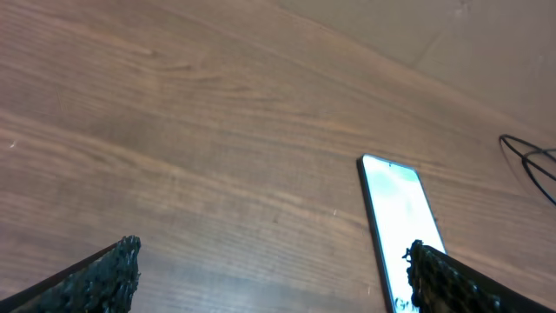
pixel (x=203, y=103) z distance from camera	26 cm.
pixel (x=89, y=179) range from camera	18 cm.
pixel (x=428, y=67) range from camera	55 cm.
